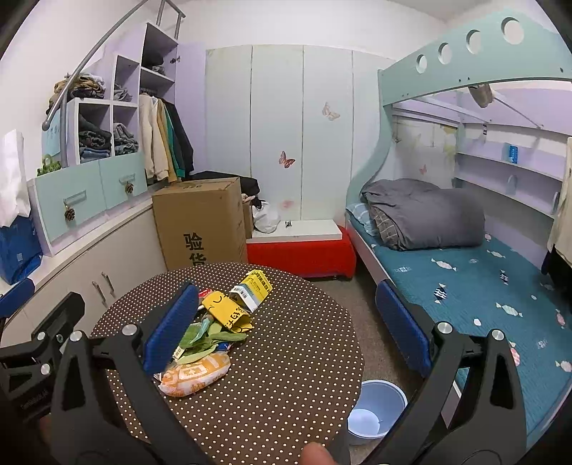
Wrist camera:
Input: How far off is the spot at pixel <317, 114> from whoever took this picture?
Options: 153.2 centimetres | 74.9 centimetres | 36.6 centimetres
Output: 153.2 centimetres
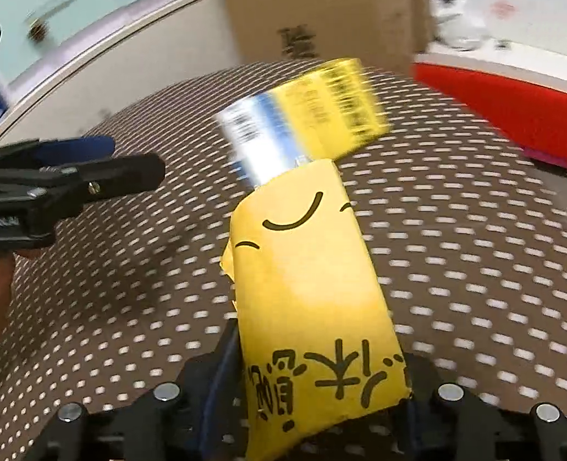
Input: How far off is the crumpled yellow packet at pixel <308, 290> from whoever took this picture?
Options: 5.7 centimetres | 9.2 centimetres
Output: 9.2 centimetres
